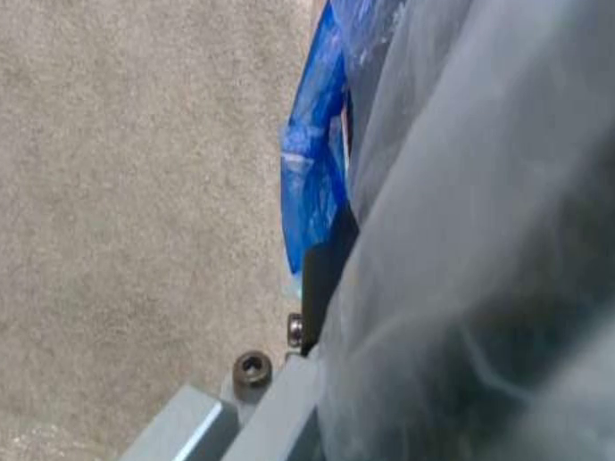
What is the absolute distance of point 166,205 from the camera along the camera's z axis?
42.4 centimetres

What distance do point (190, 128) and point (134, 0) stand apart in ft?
0.320

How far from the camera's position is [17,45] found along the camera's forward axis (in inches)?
14.06

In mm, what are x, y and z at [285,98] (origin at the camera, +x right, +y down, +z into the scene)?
(-25, -109, 480)

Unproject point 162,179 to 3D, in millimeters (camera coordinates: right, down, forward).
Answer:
(-139, -36, 418)

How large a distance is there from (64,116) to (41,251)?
88 millimetres

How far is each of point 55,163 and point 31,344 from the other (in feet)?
0.390

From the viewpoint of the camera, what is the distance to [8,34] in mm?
354

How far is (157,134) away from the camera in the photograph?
1.352 ft

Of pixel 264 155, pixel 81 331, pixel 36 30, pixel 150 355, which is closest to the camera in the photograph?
pixel 36 30

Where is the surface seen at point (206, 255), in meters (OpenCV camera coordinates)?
(-0.105, 0.020, 0.454)

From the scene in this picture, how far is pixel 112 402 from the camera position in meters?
0.419

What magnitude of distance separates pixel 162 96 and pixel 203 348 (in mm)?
197

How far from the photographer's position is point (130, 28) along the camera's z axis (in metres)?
0.396

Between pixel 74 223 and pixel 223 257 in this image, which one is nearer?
pixel 74 223

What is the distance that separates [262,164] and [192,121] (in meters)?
0.082

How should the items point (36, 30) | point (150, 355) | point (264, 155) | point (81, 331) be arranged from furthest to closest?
point (264, 155), point (150, 355), point (81, 331), point (36, 30)

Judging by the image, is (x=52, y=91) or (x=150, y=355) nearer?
(x=52, y=91)

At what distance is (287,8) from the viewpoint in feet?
1.555

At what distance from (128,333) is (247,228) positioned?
141 mm

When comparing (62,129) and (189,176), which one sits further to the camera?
(189,176)

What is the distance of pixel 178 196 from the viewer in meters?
0.429

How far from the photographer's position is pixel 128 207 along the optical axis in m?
0.405
